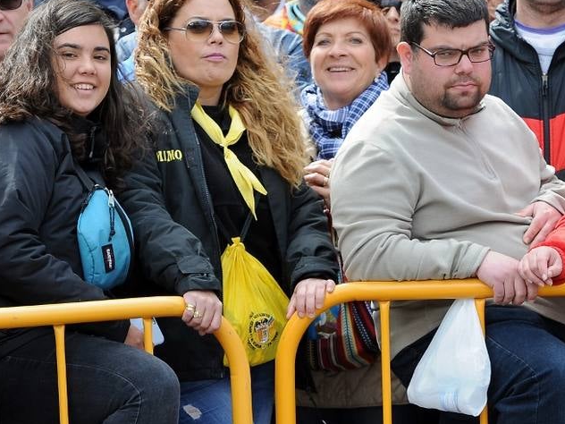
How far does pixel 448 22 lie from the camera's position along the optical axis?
9.84m

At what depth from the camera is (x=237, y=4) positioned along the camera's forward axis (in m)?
10.6

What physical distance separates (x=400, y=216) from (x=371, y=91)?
7.00 feet

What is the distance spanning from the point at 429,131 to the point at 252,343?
88cm

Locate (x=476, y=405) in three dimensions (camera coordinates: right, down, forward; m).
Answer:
(0.59, 0.59, 9.40)

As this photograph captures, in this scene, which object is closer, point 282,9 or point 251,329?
point 251,329

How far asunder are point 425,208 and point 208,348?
0.82 m

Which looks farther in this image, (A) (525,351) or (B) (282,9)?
(B) (282,9)

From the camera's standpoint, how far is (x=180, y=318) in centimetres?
986

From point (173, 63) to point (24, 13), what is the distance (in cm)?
126

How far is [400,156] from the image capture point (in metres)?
9.77

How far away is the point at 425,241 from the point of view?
9811mm

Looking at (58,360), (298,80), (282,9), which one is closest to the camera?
(58,360)

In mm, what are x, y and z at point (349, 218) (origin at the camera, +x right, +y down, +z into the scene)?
(212, 21, 9740)

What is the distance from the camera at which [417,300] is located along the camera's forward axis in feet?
32.3

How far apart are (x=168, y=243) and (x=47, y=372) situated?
576 mm

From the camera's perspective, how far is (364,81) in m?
11.7

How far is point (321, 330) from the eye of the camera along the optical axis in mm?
10257

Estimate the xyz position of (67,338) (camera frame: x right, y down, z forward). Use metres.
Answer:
(-0.65, 0.38, 9.37)

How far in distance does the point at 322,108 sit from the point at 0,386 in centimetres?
274

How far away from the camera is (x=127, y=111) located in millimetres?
9925

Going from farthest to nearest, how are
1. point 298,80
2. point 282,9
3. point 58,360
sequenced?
point 282,9 → point 298,80 → point 58,360

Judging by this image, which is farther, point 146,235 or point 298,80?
point 298,80
